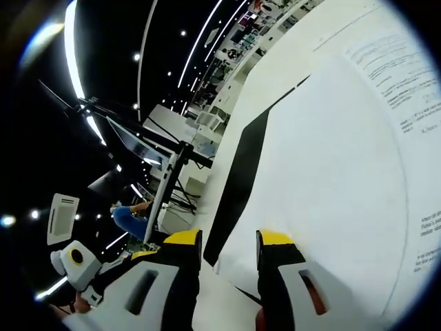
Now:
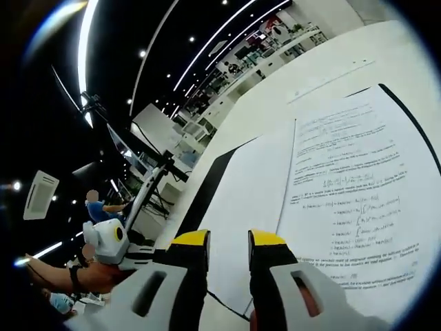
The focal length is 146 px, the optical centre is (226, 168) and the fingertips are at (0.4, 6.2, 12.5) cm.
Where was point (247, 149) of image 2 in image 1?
[288, 100]
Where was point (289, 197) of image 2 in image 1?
[397, 125]
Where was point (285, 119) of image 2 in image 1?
[319, 62]
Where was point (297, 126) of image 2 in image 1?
[347, 56]
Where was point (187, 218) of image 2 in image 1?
[221, 208]
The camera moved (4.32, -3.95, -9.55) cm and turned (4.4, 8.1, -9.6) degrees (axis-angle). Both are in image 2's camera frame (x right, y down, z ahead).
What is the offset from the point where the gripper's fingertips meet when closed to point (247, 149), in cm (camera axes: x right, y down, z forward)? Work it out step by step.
Same point in image 1: (288, 100)
Lens distortion: too large to triangulate
Depth by eye ≈ 32.6 cm
Right of the camera ≈ 4.9 cm
Down from the camera ≈ -4.3 cm
Offset = (right, down, depth) − fingertips = (4.9, -4.3, 32.6) − (0.4, 6.2, 12.5) = (4.5, -10.5, 20.1) cm
Is that point where the fingertips would close? no
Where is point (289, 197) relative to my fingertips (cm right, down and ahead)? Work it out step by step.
Same point in image 1: (397, 125)
Lens distortion: too large to triangulate
Depth by eye ≈ 15.3 cm
Right of the camera ≈ 7.2 cm
Down from the camera ≈ 3.3 cm
Offset = (right, down, depth) − fingertips = (7.2, 3.3, 15.3) − (0.4, 6.2, 12.5) = (6.8, -2.9, 2.8) cm
Is that point where the fingertips would close? no
